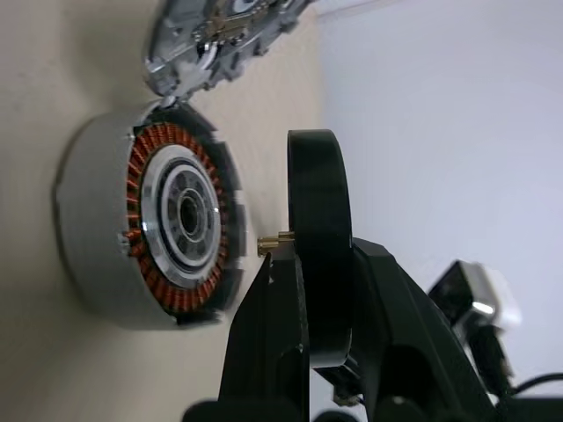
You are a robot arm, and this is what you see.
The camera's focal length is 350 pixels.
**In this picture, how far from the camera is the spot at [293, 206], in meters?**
0.092 meters.

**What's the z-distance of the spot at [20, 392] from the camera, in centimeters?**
9.3 centimeters.

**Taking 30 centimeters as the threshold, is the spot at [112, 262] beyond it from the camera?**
No.

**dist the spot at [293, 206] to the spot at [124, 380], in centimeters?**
9.9 centimeters.

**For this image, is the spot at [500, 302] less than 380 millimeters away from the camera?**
Yes.

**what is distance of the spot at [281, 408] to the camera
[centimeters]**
5.1 centimeters.

